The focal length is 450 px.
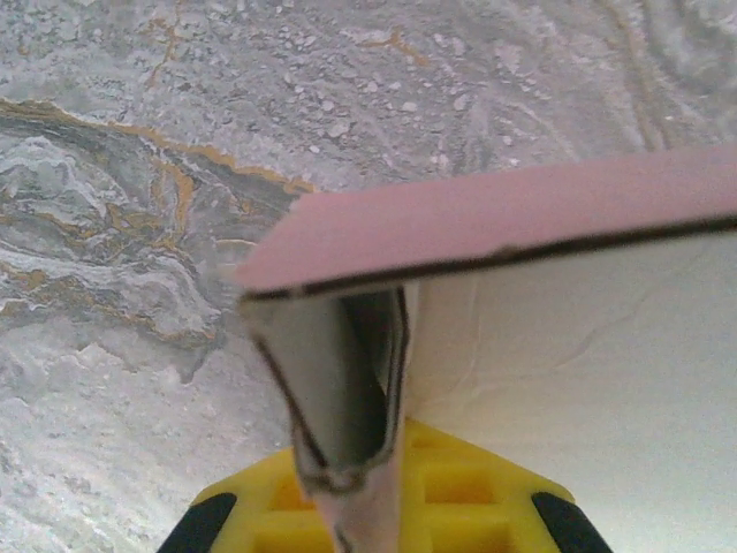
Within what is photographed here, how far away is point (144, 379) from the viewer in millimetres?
132

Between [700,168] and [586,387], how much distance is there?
0.080m

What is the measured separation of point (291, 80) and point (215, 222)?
0.048m

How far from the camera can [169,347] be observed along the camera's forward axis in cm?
13.2

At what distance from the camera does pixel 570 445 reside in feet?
0.480

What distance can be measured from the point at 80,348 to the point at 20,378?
1.9 centimetres

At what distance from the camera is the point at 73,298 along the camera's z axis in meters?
0.129

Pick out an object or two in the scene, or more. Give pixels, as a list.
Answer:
- box [518, 213]

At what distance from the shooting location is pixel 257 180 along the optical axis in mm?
133

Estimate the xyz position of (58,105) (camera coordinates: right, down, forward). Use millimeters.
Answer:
(-90, -49, 128)

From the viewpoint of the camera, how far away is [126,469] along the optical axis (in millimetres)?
132

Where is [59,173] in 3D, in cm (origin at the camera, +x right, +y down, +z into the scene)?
(-9.0, -3.0, 12.8)

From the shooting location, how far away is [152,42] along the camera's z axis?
129 mm

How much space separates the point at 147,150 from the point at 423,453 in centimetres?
11.3

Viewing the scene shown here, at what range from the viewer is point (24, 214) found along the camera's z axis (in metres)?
0.128
